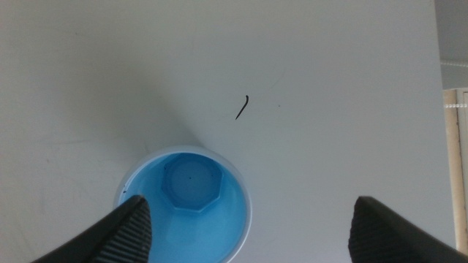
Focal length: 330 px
Question: Along the line the hand is pointing, how far ahead of the fingertips does the cup @ column 191, row 203 lie in inches?
Answer: That'd be 4.5 in.

Question: Left of the end effector or right of it, where's the cup @ column 191, row 203?
Answer: Left.

